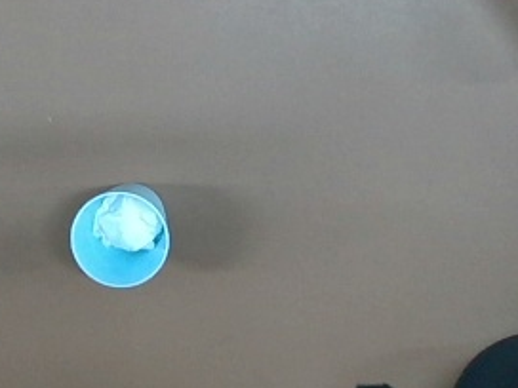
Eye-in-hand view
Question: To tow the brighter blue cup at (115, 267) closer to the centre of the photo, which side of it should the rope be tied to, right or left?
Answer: right

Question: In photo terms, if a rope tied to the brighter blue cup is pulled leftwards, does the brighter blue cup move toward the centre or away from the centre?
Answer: away from the centre

